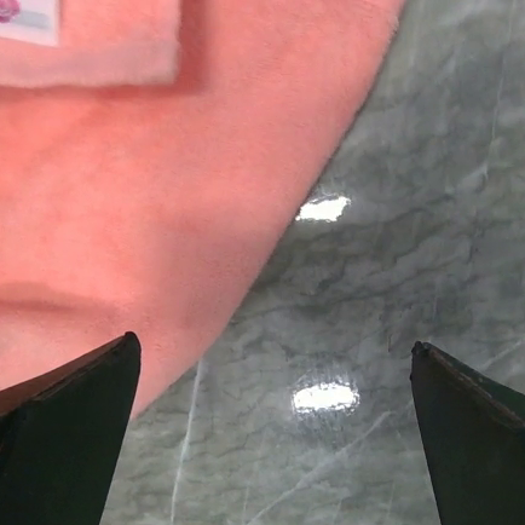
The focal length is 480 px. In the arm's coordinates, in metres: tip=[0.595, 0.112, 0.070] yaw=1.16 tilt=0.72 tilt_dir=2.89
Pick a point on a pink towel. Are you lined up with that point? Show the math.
Pink towel: pixel (79, 217)
Going straight down, the gripper lands at: (297, 316)
Offset right in the picture ≈ -0.086 m
Offset up in the picture ≈ 0.041 m
Picture right, in the arm's axes = (cos(yaw), sin(yaw)) = (cos(1.16), sin(1.16)) = (0.399, 0.917)
Picture up, in the arm's axes = (-sin(yaw), cos(yaw)) = (-0.917, 0.399)
Move = offset right · picture right + offset up · picture up = -0.086 · (0.399, 0.917) + 0.041 · (-0.917, 0.399) = (-0.072, -0.063) m
Target = tip + move = (0.595, 0.112) + (-0.072, -0.063) = (0.523, 0.049) m
Distance to move = √((-0.072)² + (-0.063)²) = 0.096 m
Lined up (within 0.02 m)? 0.096 ≥ 0.02, so no
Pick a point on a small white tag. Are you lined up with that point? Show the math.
Small white tag: pixel (30, 21)
Going straight down, the gripper lands at: (297, 316)
Offset right in the picture ≈ -0.071 m
Offset up in the picture ≈ 0.098 m
Picture right, in the arm's axes = (cos(yaw), sin(yaw)) = (cos(1.16), sin(1.16)) = (0.399, 0.917)
Picture up, in the arm's axes = (-sin(yaw), cos(yaw)) = (-0.917, 0.399)
Move = offset right · picture right + offset up · picture up = -0.071 · (0.399, 0.917) + 0.098 · (-0.917, 0.399) = (-0.118, -0.026) m
Target = tip + move = (0.595, 0.112) + (-0.118, -0.026) = (0.477, 0.086) m
Distance to move = √((-0.118)² + (-0.026)²) = 0.121 m
Lined up (within 0.02 m)? 0.121 ≥ 0.02, so no
